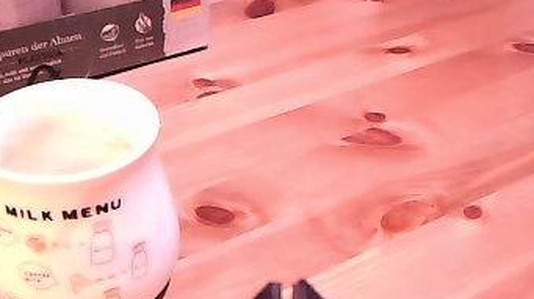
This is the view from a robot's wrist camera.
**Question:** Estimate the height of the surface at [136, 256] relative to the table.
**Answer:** 42mm.

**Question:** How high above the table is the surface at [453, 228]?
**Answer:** 0mm.

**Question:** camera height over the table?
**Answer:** 267mm.

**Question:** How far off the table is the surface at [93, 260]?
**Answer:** 49mm.

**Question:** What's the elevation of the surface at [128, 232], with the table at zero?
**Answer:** 56mm.

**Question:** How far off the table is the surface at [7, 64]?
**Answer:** 26mm.

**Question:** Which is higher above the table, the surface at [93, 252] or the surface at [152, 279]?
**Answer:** The surface at [93, 252].

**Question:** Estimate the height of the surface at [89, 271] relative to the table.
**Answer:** 44mm.

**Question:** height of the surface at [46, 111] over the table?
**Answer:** 79mm.

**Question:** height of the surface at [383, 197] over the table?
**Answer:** 0mm.

